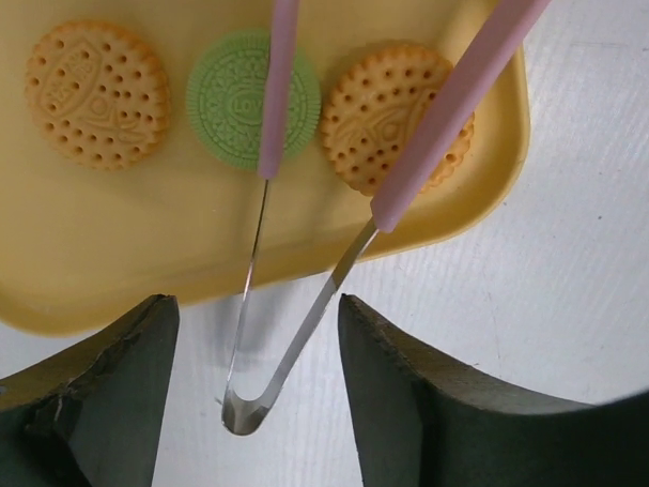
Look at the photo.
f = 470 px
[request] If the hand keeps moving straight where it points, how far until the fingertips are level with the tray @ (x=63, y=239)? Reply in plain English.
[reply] The gripper's remaining advance to be level with the tray @ (x=63, y=239) is 43 millimetres.
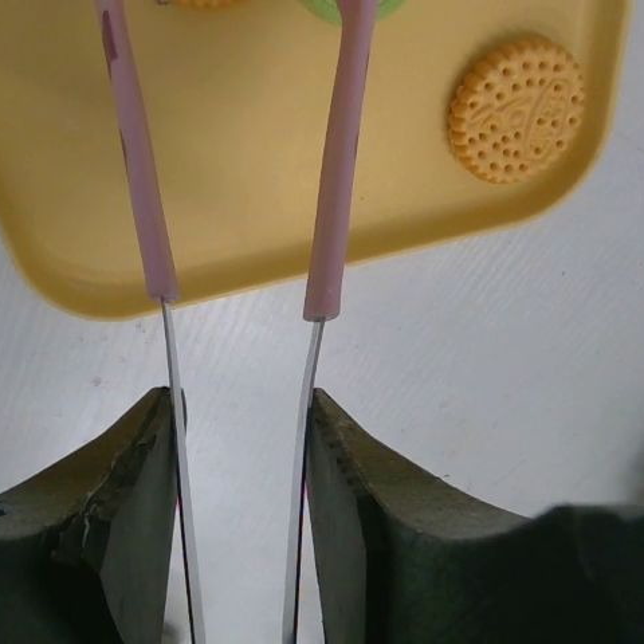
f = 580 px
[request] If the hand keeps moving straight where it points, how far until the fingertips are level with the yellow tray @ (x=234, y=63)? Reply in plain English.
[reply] The gripper's remaining advance to be level with the yellow tray @ (x=234, y=63) is 108 millimetres.
